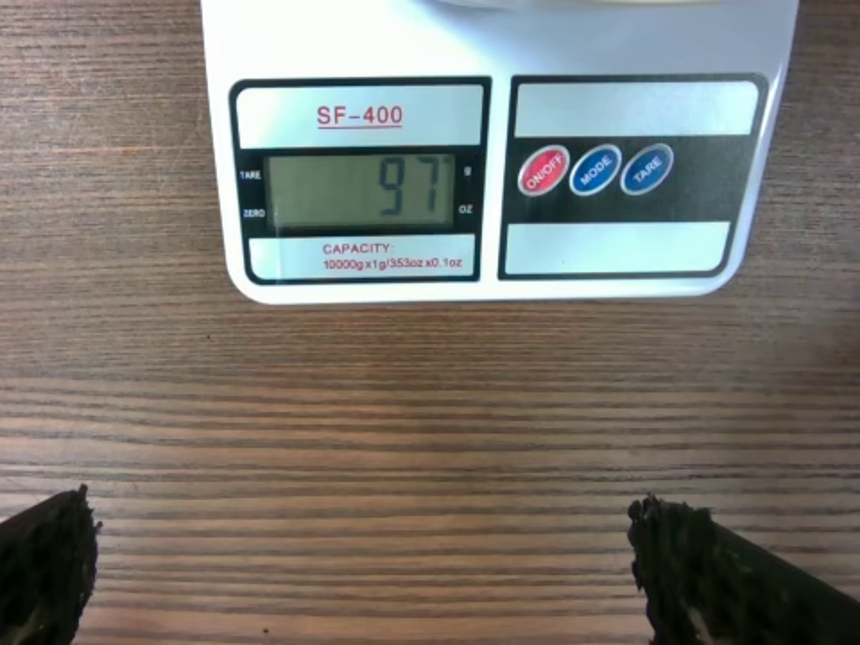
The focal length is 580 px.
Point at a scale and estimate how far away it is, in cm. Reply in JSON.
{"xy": [493, 180], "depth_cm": 16.0}
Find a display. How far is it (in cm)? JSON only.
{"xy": [362, 189], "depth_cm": 16.0}
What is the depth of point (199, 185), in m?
0.178
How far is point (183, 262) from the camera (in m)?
0.184
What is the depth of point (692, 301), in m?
0.190
